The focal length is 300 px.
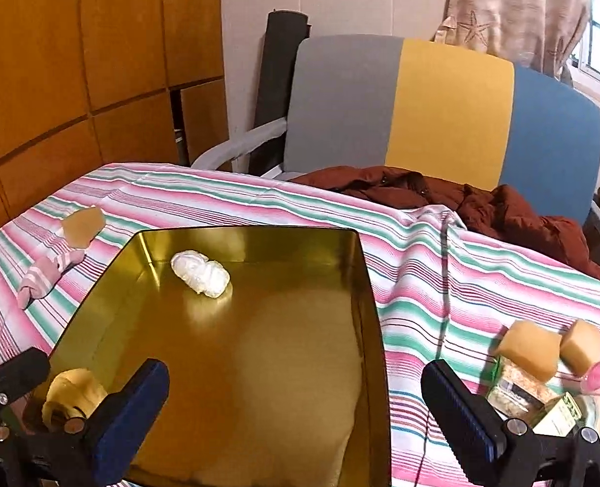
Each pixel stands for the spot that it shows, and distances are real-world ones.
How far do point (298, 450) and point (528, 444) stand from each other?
17.6 centimetres

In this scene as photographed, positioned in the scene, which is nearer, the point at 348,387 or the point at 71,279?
the point at 348,387

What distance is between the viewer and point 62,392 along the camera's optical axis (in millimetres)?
152

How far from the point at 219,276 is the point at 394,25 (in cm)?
107.4

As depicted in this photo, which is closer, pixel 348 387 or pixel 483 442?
pixel 483 442

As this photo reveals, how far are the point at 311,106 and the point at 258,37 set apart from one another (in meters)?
0.463

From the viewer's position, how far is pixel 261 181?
525 mm

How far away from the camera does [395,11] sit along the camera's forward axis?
0.820m

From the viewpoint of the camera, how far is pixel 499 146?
0.760 m

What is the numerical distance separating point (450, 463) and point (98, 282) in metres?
0.355

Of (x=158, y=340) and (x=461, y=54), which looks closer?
(x=158, y=340)

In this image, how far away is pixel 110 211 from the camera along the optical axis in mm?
467

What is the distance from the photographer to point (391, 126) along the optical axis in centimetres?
84.7

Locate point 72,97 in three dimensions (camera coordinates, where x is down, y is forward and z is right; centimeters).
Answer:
(-45.5, 64.4, -67.4)

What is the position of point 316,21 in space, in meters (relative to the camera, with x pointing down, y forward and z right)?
(-0.847, 0.930, 0.065)

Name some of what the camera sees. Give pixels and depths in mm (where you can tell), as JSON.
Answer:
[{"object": "crumpled white plastic wad", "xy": [201, 272], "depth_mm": 297}, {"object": "gold metal tray", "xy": [246, 370], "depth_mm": 239}, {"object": "pink striped sock", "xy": [45, 274], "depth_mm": 321}, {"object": "dark red jacket", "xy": [467, 202]}]

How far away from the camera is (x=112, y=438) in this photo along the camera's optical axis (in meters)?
0.057

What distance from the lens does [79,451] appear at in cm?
4.7
